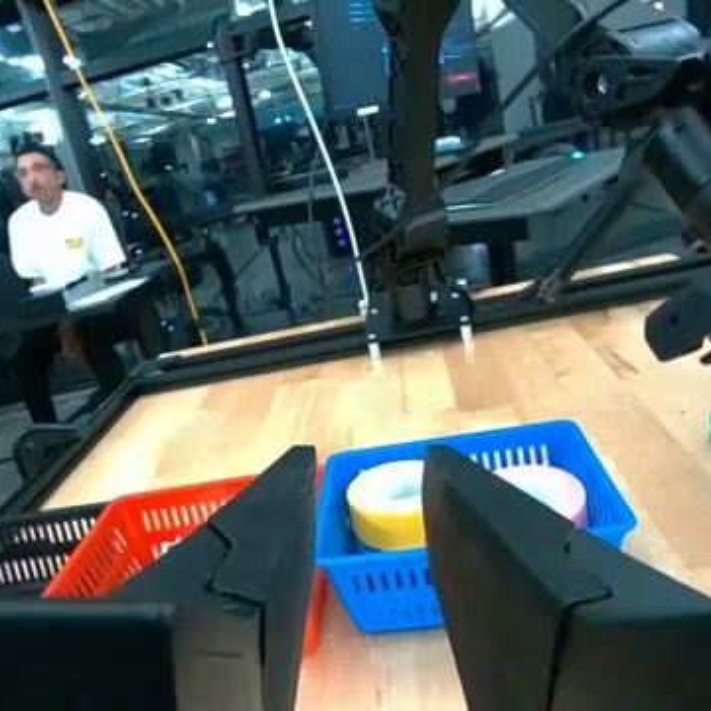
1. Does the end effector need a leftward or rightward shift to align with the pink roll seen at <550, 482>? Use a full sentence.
Aligning the TCP with the pink roll seen at <550, 482> requires a shift to the right.
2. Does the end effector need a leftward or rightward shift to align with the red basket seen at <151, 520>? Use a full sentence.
Aligning the TCP with the red basket seen at <151, 520> requires a shift to the left.
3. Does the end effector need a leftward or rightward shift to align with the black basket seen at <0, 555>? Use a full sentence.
Aligning the TCP with the black basket seen at <0, 555> requires a shift to the left.
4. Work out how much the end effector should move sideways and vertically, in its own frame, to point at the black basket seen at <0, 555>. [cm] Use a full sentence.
Aligning the claw with the black basket seen at <0, 555> in the gripper frame takes 23.0 centimetres left and 22.9 centimetres down.
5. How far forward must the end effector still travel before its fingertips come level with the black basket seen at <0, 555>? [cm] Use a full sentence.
Along the gripper's pointing direction, the black basket seen at <0, 555> lies ahead of the fingertips by 28.2 centimetres.
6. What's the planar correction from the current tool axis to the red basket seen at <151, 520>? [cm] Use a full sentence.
The in-plane displacement from the gripper axis to the red basket seen at <151, 520> amounts to 11.7 centimetres left and 19.2 centimetres down.
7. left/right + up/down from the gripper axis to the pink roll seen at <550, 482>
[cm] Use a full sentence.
To center the pink roll seen at <550, 482> on the tool axis, the gripper moves 11.8 centimetres right and 12.1 centimetres down.
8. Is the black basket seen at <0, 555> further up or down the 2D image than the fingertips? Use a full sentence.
The black basket seen at <0, 555> is further down in the 2D image.
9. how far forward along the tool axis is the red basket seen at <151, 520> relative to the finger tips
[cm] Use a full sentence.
The fingertips would come level with the red basket seen at <151, 520> after a forward move of 27.1 centimetres.
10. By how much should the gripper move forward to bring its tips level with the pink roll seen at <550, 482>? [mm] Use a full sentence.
The pink roll seen at <550, 482> lies ahead of the gripper tips, along the gripper axis, by 201 millimetres.
